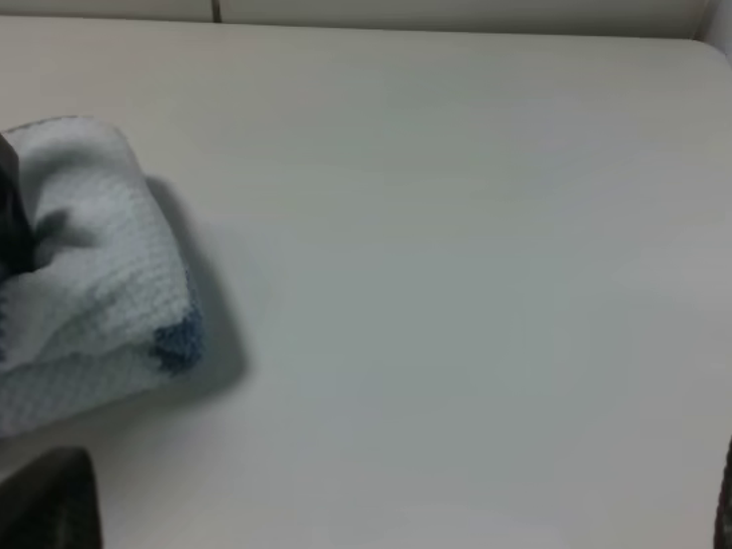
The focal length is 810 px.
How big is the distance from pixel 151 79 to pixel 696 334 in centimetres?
40.7

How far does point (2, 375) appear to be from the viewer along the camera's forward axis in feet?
1.23

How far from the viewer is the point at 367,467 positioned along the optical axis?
40.7 cm

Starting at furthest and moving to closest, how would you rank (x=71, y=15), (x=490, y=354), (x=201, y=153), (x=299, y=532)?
(x=71, y=15), (x=201, y=153), (x=490, y=354), (x=299, y=532)

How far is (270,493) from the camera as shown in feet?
1.30

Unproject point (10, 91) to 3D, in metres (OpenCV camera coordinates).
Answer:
(-0.247, -0.127, 0.581)

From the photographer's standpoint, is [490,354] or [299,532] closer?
[299,532]

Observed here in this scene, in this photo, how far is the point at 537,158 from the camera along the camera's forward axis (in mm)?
564

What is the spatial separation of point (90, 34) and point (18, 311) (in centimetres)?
33.0

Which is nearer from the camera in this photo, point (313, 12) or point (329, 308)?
point (329, 308)

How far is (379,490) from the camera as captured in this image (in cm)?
39.9

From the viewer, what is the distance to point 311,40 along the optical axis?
64.0cm

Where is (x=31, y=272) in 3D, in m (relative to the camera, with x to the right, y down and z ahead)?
(-0.159, -0.001, 0.396)

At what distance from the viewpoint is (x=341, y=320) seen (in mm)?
466

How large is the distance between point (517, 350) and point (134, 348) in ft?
0.68

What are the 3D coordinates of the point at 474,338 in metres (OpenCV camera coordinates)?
(0.062, 0.036, 0.462)

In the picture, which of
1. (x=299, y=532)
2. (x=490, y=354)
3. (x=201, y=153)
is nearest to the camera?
(x=299, y=532)

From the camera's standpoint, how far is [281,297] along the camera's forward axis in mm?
474

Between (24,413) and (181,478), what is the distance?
0.256 ft

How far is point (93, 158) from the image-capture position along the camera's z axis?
0.44 metres

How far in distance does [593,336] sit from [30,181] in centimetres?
31.7

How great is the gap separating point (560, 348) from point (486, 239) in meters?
0.09

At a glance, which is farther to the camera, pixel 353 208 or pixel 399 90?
pixel 399 90
